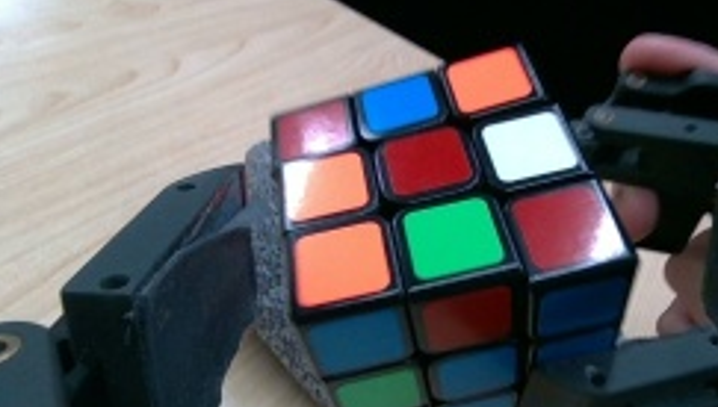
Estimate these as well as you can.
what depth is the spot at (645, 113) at 170 millimeters.
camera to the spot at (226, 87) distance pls 400 millimeters.
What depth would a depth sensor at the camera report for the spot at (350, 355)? 117 millimeters.
